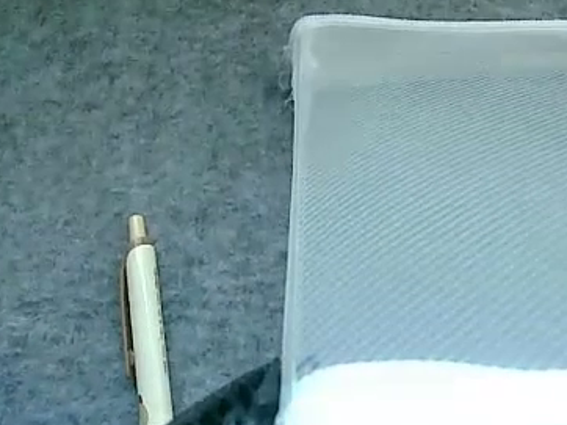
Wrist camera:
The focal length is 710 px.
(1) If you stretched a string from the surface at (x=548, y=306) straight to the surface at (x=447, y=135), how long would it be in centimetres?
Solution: Roughly 7.0 cm.
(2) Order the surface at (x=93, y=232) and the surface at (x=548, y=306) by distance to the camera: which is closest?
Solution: The surface at (x=548, y=306).
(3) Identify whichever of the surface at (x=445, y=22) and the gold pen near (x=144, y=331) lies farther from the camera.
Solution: The surface at (x=445, y=22).
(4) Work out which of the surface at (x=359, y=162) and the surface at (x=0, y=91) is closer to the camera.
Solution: The surface at (x=359, y=162).
